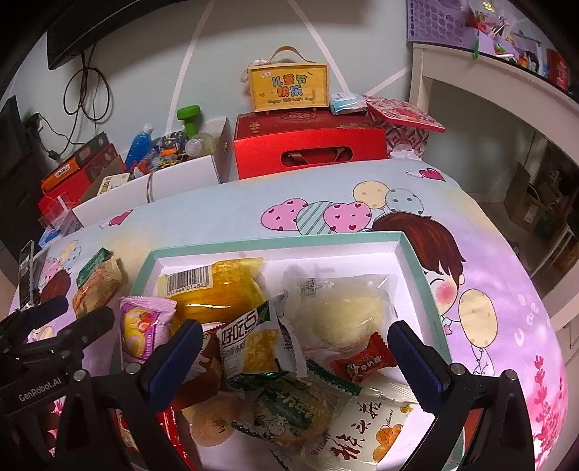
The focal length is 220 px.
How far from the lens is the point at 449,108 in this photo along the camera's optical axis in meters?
0.58

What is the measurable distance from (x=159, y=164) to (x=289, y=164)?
1.189 feet

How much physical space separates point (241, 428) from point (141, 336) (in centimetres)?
10.0

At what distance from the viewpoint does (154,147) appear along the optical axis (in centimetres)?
52.5

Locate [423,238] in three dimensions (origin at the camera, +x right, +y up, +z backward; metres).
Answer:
(0.156, 0.020, -0.232)

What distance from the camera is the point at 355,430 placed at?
0.364ft

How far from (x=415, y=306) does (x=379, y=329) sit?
0.224 ft

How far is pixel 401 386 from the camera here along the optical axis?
0.13 metres

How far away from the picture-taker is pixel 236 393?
138 millimetres

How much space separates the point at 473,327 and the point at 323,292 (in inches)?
6.33

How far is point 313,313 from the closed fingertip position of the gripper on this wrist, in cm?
3.4

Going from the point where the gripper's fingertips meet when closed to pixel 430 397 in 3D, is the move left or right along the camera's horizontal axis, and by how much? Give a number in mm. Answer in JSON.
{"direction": "right", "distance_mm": 49}

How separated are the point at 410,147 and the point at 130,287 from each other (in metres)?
0.70

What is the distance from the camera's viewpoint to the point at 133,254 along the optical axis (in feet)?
0.87

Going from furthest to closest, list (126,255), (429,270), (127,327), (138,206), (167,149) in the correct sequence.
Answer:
(167,149)
(138,206)
(126,255)
(429,270)
(127,327)

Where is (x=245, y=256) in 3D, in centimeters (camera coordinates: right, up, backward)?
(-5.1, -0.1, -23.6)

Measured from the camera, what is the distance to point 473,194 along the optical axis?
0.93 metres

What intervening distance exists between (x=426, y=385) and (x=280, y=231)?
0.23 meters

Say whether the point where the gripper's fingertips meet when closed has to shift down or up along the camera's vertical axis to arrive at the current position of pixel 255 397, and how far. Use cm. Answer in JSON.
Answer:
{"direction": "down", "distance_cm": 6.4}

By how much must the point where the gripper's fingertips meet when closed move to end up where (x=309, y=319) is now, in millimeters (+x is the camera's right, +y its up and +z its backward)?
(11, -10, -29)

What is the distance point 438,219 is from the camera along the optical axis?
0.25 metres

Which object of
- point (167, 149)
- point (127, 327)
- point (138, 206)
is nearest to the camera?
point (127, 327)

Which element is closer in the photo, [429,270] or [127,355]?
[127,355]

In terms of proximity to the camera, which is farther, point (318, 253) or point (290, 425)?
point (318, 253)

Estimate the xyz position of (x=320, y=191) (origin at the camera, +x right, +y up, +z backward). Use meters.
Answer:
(0.040, 0.095, -0.319)

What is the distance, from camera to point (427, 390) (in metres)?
0.06

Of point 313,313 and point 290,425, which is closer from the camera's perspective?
point 290,425
